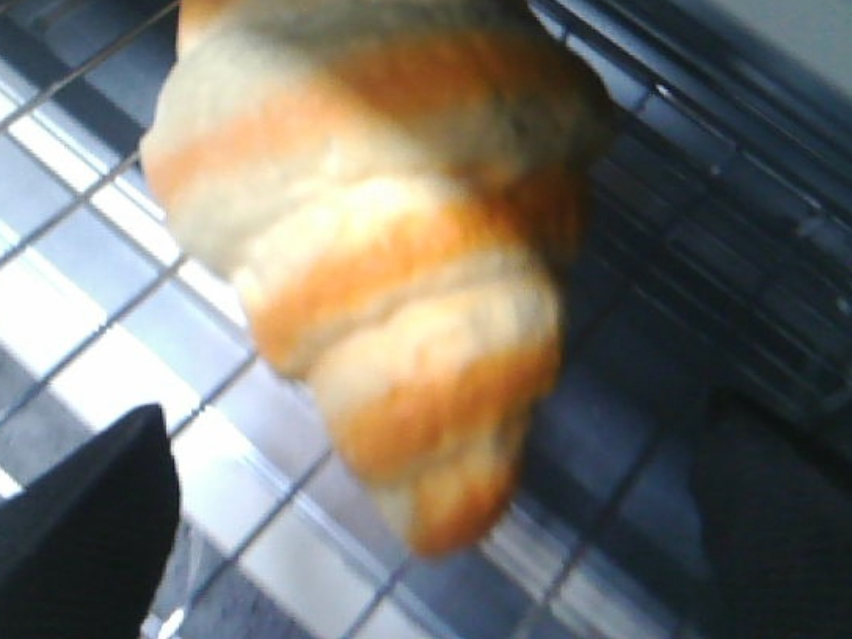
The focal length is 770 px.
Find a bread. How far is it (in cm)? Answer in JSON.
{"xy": [374, 231], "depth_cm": 12.7}
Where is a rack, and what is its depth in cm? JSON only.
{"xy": [72, 277], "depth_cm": 18.4}
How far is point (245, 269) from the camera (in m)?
0.135
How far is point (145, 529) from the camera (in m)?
0.101
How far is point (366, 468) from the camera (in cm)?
13.2
